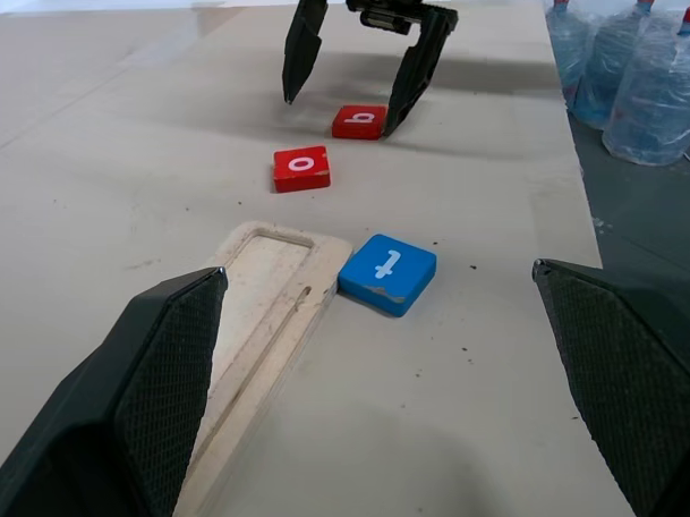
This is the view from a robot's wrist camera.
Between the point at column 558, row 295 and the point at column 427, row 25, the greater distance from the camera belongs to the point at column 427, row 25.
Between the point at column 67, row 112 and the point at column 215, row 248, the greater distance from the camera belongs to the point at column 67, row 112.
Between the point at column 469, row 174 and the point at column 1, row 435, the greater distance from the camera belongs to the point at column 469, row 174.
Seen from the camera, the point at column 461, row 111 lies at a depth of 11.8 in.
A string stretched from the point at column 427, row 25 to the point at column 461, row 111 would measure 2.5 in.
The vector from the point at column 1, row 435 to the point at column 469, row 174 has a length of 9.2 in.
